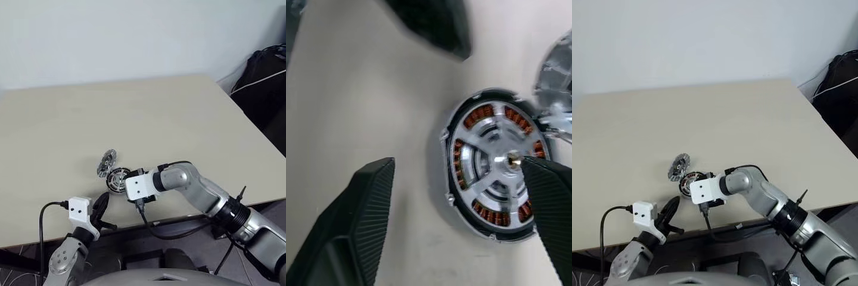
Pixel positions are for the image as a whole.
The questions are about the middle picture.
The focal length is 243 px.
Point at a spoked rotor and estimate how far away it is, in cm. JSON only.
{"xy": [495, 176], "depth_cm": 15.2}
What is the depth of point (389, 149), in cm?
14.6
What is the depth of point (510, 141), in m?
0.16
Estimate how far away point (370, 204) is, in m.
0.07
